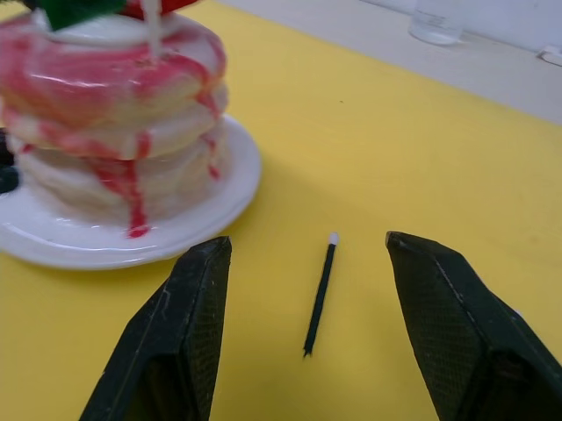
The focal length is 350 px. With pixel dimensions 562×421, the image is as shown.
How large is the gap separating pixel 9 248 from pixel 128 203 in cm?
4.5

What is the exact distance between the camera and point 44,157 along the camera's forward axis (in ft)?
0.383

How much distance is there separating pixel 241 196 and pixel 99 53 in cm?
7.6

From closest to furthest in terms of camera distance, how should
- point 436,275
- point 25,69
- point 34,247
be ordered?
point 436,275
point 25,69
point 34,247

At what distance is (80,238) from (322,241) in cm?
9.9

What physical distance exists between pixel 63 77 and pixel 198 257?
2.68 inches

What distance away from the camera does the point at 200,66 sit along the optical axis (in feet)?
0.374

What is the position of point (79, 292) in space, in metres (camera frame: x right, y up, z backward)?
(-0.076, -0.031, -0.125)

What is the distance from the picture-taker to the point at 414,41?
0.462m

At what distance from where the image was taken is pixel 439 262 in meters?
0.075

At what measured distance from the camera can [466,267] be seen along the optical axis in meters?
0.074

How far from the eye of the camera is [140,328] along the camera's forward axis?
0.064m

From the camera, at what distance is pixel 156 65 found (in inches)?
4.13

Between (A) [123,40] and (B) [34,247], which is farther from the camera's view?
(B) [34,247]

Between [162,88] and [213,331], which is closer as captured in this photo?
[213,331]

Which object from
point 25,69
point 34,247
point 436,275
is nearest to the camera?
point 436,275

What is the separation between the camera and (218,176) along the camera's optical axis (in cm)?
14.5

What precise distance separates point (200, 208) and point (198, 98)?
4.5 cm

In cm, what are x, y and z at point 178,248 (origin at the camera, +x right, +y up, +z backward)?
(-4.0, -1.5, -13.1)

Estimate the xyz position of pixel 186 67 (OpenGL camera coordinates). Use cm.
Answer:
(-3.2, 4.6, -11.1)

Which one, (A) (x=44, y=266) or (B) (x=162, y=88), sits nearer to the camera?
(B) (x=162, y=88)

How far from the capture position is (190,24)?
0.119 meters

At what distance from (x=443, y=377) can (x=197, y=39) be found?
12.1 centimetres
